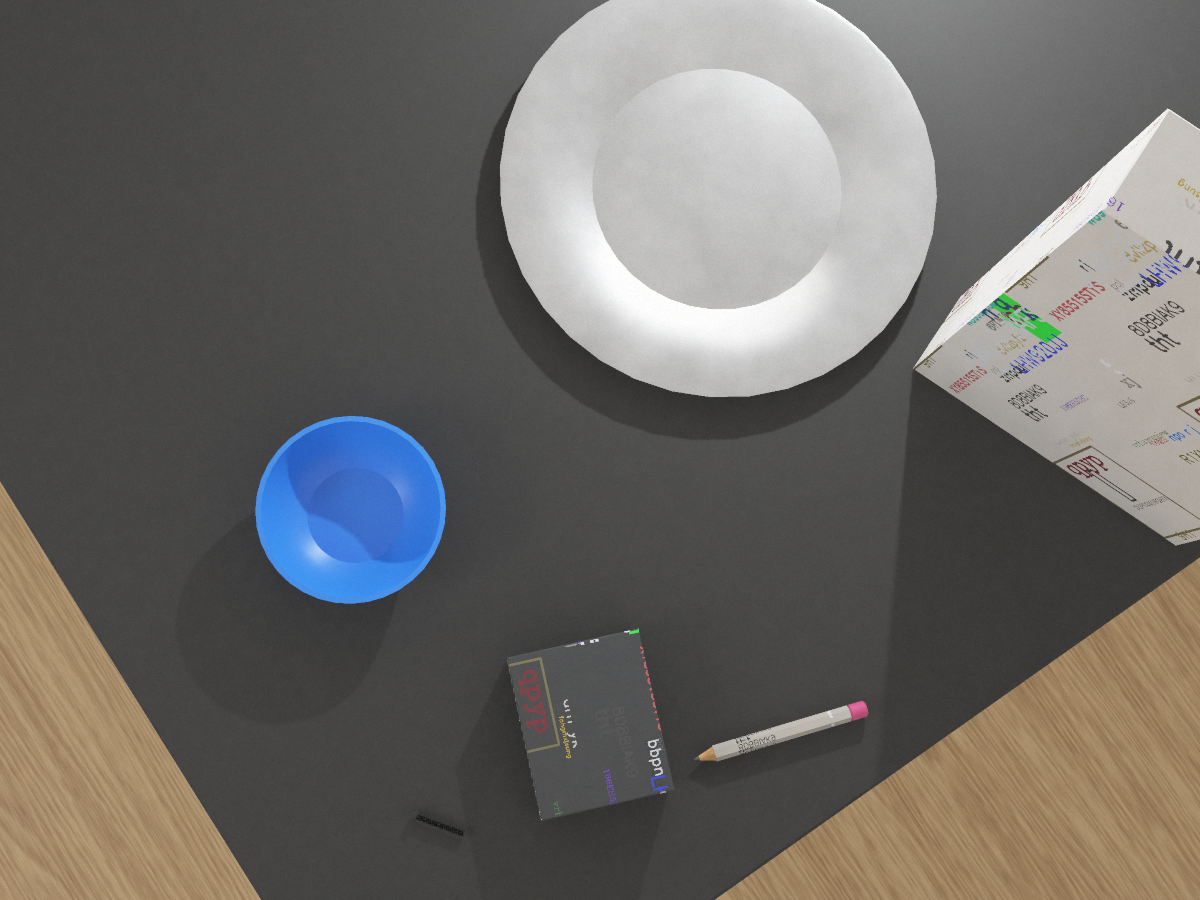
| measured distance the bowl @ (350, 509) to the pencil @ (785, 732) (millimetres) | 281 |
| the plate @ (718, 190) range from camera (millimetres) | 977 |
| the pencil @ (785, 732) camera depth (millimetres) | 922 |
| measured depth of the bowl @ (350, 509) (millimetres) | 932 |
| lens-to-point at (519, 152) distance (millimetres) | 962 |
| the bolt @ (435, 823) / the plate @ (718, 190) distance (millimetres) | 408 |
